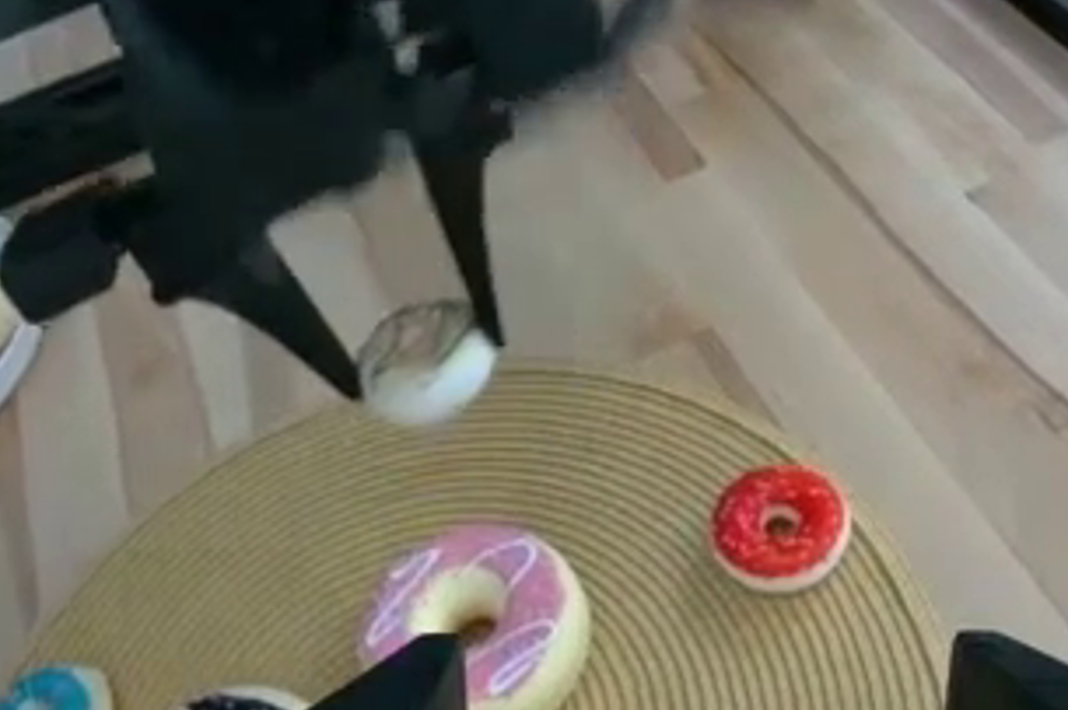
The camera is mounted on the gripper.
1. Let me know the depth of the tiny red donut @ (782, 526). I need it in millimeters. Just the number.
411
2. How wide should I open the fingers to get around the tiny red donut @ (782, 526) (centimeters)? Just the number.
4.8
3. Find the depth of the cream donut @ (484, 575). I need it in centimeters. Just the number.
40.5
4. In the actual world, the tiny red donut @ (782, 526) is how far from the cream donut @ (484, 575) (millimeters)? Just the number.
108
